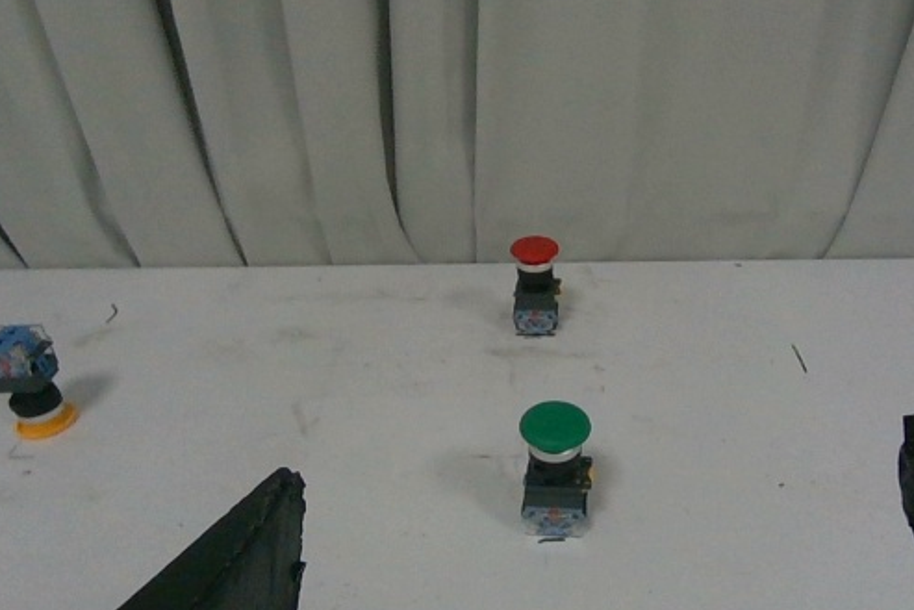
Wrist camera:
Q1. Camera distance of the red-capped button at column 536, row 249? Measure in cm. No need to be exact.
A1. 58

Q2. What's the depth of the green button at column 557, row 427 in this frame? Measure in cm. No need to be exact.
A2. 39

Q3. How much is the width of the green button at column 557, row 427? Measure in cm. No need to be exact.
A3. 4

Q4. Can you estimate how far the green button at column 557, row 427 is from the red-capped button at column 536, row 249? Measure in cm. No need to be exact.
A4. 22

